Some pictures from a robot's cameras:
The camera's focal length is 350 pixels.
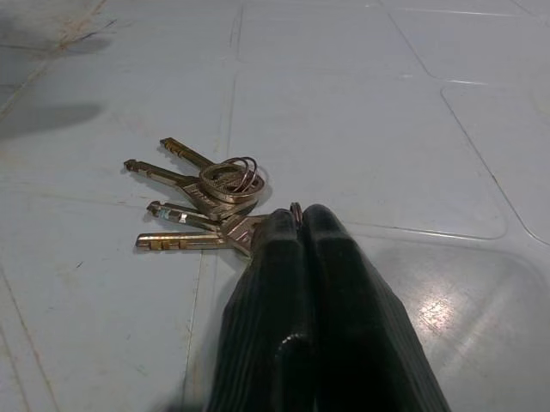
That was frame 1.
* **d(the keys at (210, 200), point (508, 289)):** 10.4 centimetres
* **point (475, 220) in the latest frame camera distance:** 13.0 centimetres
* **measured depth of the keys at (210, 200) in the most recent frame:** 12.8 centimetres
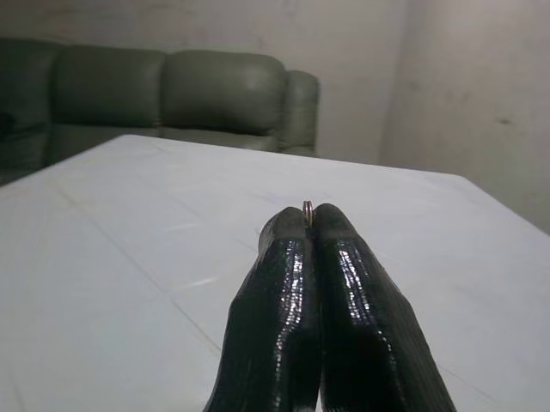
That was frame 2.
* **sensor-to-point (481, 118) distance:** 89.9 centimetres
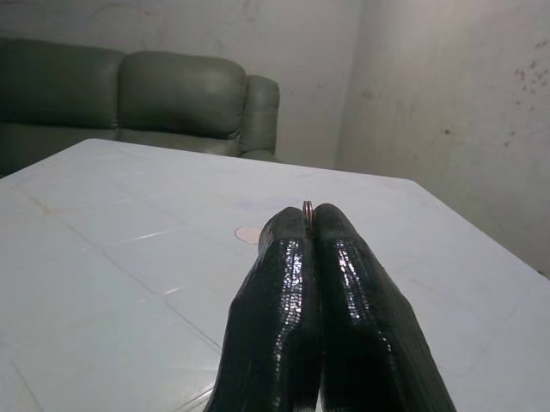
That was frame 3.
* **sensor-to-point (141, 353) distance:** 26.2 centimetres
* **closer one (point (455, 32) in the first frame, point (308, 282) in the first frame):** Point (308, 282) in the first frame
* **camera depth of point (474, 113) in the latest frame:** 83.1 centimetres
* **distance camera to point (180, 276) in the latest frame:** 35.9 centimetres
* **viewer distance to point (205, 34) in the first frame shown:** 23.0 centimetres
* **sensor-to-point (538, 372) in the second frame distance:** 26.2 centimetres
